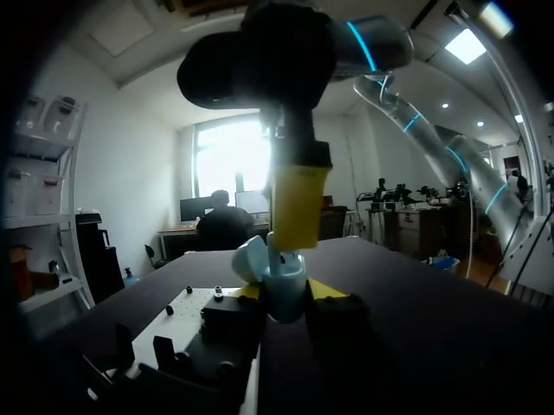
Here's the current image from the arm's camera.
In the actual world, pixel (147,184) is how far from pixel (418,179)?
13.5 ft
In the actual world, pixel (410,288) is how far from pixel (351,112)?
11.1 ft
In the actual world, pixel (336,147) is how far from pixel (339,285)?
9.4 ft
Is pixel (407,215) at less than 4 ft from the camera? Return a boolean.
false
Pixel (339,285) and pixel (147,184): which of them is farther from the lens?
pixel (147,184)
